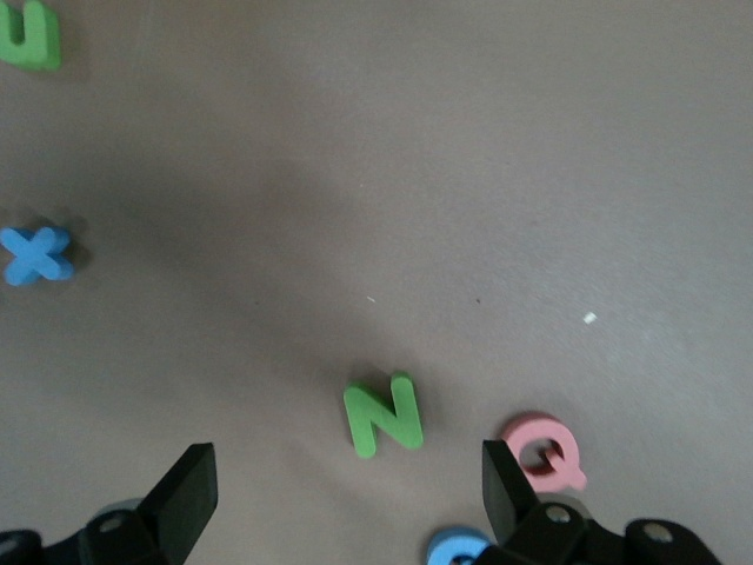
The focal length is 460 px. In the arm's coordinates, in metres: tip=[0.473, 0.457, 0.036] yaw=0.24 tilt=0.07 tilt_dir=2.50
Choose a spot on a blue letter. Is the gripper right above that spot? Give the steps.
Blue letter: at (459, 547)
Where the gripper would land: (356, 419)
Offset right in the picture ~ 0.044 m
Offset up in the picture ~ -0.057 m
Picture right, in the arm's axes = (cos(yaw), sin(yaw)) = (cos(0.24), sin(0.24)) = (0.971, 0.238)
Picture up, in the arm's axes = (-sin(yaw), cos(yaw)) = (-0.238, 0.971)
Move = offset right * picture right + offset up * picture up = 0.044 * (0.971, 0.238) + (-0.057) * (-0.238, 0.971) = (0.056, -0.045) m
New position = tip + move = (0.473, 0.457) + (0.056, -0.045) = (0.529, 0.412) m
Length of the move = sqrt(0.056**2 + (-0.045)**2) = 0.072 m
Lined up (within 0.02 m)? 0.072 >= 0.02, so no
